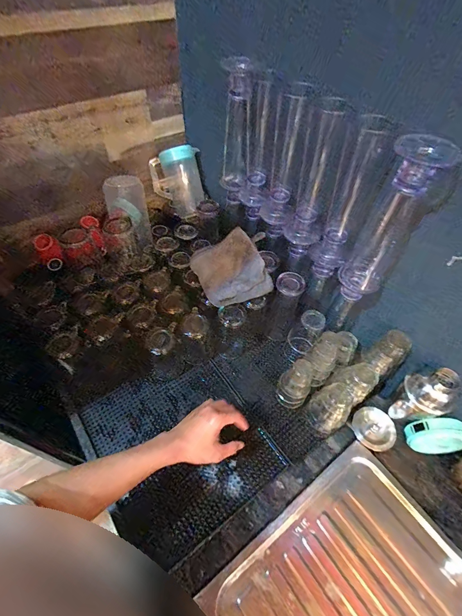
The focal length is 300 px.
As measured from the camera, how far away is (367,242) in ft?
1.704

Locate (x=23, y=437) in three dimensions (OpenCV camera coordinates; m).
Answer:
(-0.415, 0.260, 0.596)

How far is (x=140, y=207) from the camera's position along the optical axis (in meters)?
0.832

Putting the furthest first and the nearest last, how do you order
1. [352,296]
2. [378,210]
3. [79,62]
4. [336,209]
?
[79,62] > [352,296] > [336,209] > [378,210]

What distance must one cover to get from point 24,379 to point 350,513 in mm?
669

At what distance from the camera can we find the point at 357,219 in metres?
0.517

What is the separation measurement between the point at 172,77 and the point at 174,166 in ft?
0.713

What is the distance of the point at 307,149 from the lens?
516 millimetres

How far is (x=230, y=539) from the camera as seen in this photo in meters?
0.513

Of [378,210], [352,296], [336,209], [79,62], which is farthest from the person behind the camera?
[79,62]

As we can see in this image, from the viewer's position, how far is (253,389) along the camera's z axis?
67.3 cm

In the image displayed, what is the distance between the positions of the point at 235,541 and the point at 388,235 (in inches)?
22.54

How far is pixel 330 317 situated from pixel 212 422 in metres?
0.356

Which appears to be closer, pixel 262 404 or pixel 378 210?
pixel 378 210

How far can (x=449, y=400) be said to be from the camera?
519 mm

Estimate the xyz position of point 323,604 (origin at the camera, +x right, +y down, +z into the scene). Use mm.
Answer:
(145, 465, 467)

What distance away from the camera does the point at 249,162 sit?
2.164ft

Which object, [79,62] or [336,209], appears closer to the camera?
[336,209]

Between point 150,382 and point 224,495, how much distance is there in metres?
0.274

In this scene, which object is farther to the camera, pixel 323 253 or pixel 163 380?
pixel 163 380

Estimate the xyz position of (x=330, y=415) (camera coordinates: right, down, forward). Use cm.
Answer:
(18.2, 19.7, 54.6)

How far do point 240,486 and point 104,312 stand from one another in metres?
0.460

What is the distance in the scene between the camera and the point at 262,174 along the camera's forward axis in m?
0.666
